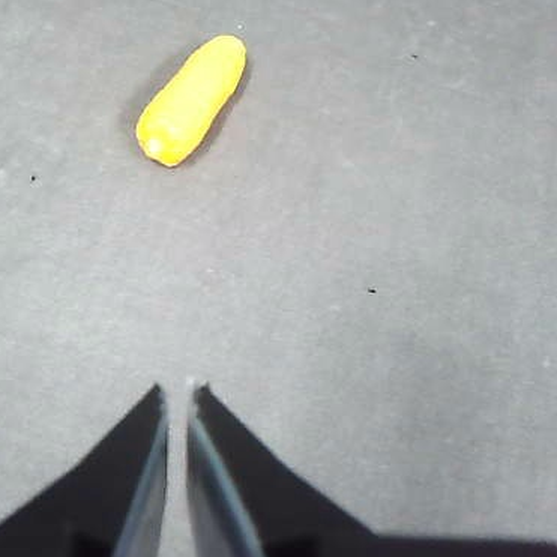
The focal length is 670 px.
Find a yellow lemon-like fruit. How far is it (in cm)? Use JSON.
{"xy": [194, 101], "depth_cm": 47.8}
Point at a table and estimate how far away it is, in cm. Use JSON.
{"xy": [443, 210], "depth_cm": 50.9}
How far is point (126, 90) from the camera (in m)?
0.525
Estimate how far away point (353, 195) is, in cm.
50.5
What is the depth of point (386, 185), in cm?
51.3
